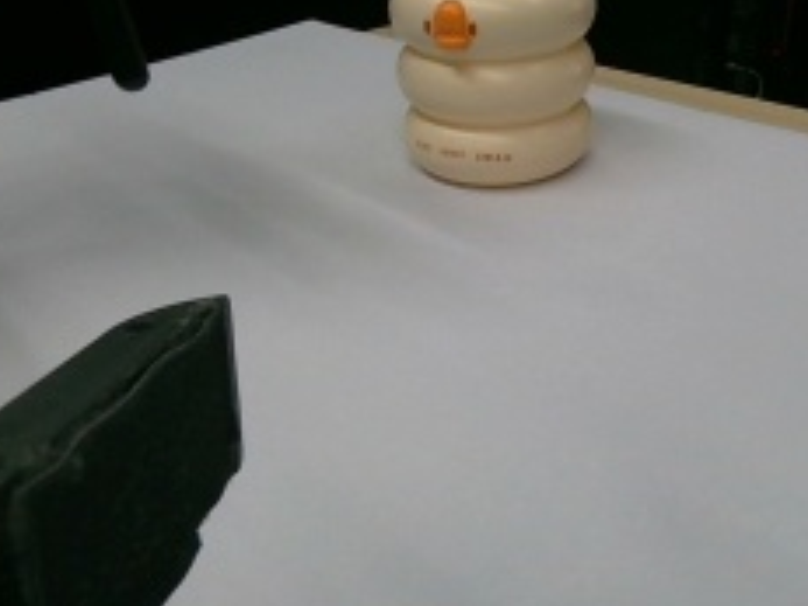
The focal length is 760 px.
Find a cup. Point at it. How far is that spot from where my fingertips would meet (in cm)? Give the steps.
Where the fingertips would meet: at (580, 310), depth ≈ 11.2 cm
Cup: at (491, 12), depth ≈ 34.1 cm
Ahead = object depth - fingertip depth = 34.1 - 11.2 = 22.9 cm
Right of the fingertips ≈ -2.2 cm
Down from the fingertips ≈ -12.0 cm
Total distance = √(ahead² + right² + down²) = √(22.9² + (-2.2)² + (-12.0)²) = 25.9 cm
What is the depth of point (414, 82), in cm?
37.7
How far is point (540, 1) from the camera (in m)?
0.348
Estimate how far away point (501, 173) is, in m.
0.382
